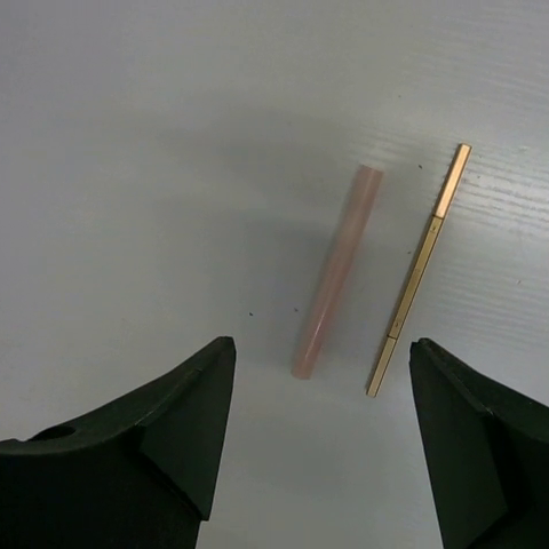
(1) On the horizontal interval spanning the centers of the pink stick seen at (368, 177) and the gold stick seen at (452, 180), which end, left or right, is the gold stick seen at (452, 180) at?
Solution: Right
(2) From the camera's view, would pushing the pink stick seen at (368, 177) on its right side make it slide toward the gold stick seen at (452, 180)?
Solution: No
